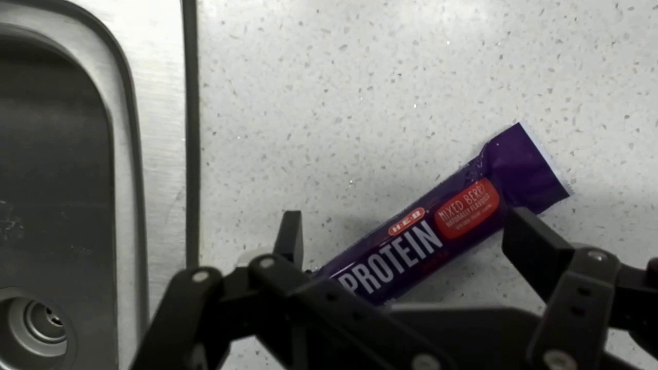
Prompt: What's the actual width across the red label seen at (467, 209) in meters? Digits only.
Response: 0.019

Prompt: Can you estimate how long the red label seen at (467, 209) is in meters? Digits only.
Response: 0.035

Prompt: How far away from the viewer does the purple bar sit in meters? Digits only.
Response: 0.189

